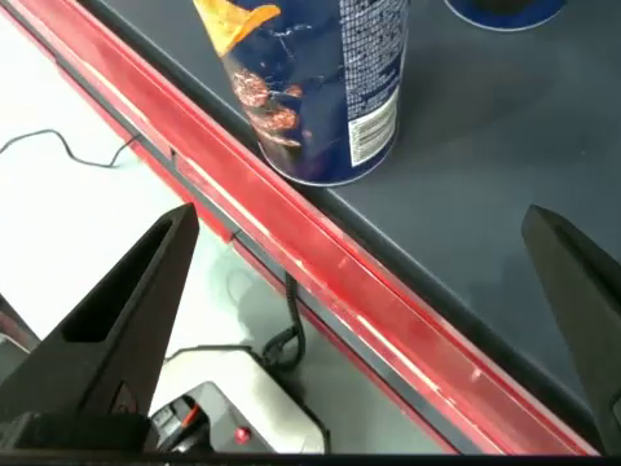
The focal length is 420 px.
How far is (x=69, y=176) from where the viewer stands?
50.79 inches

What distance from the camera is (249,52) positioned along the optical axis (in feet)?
0.381

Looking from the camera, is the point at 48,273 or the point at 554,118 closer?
the point at 554,118

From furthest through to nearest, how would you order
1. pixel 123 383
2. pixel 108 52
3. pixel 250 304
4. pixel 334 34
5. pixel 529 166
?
pixel 250 304
pixel 108 52
pixel 529 166
pixel 334 34
pixel 123 383

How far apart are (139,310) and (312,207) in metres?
0.113

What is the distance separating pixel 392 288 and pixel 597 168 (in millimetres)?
100

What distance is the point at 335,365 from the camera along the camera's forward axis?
1.116 m

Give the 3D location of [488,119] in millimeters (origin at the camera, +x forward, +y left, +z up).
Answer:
(186, -80, 51)

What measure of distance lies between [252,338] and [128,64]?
100.9 cm

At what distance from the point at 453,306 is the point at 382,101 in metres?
0.085

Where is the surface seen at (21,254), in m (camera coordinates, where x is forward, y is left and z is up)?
(1.217, 0.816, -0.061)

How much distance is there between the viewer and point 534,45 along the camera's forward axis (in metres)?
0.193

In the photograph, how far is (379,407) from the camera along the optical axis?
107.4 cm

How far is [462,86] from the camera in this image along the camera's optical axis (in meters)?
0.192

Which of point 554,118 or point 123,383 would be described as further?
point 554,118

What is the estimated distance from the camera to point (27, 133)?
1.338 meters

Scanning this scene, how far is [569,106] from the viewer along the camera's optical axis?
7.19 inches

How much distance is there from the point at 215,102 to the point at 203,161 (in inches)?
1.20

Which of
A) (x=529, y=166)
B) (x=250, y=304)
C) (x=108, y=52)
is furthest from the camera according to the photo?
(x=250, y=304)

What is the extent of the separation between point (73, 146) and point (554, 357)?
1.470m

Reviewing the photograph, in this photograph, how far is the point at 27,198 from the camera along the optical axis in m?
1.261

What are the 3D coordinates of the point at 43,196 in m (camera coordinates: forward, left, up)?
(1.265, 0.784, 0.108)

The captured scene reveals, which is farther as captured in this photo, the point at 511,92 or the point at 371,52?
the point at 511,92
